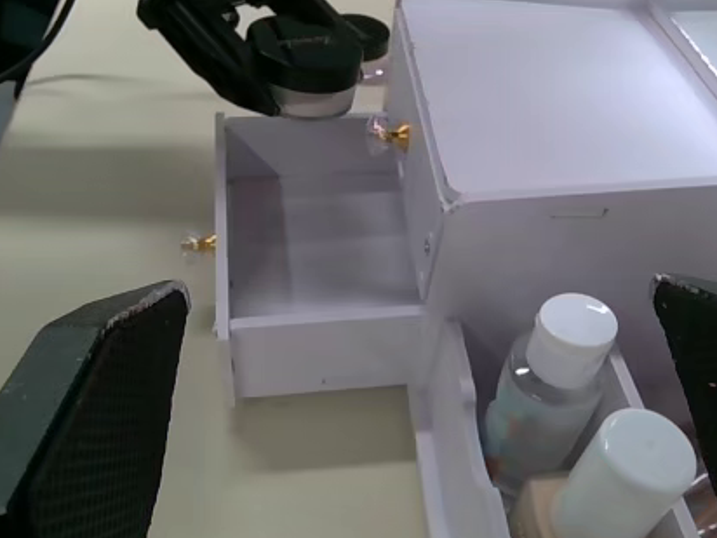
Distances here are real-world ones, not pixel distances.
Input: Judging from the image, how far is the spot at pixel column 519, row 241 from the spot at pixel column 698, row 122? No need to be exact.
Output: ~9 cm
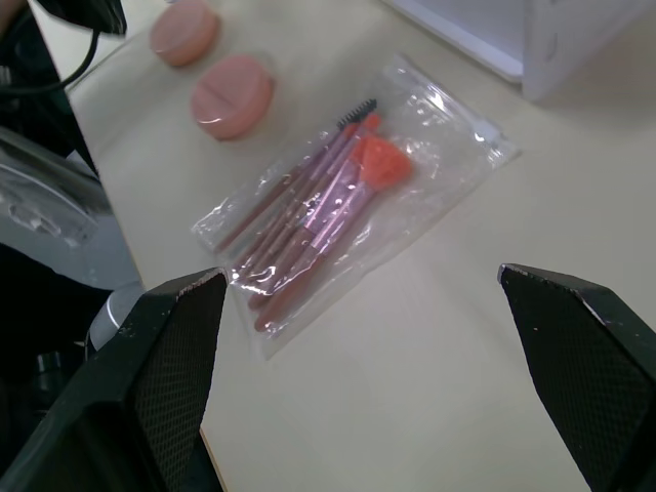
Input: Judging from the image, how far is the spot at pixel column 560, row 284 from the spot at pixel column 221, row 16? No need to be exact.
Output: ~33 cm
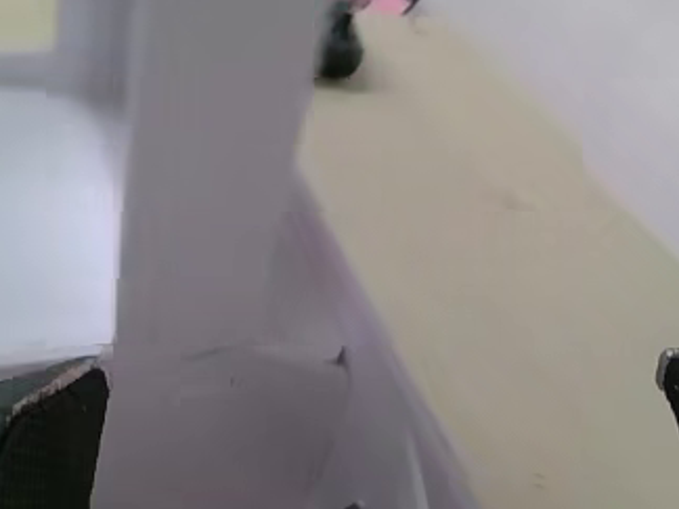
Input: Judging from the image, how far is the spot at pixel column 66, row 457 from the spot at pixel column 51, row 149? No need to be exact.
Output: ~20 cm
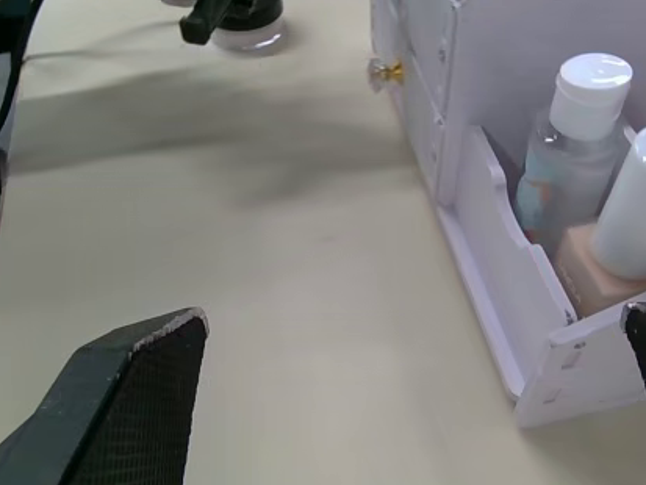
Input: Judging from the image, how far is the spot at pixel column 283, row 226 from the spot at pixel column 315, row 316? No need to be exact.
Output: ~6 cm
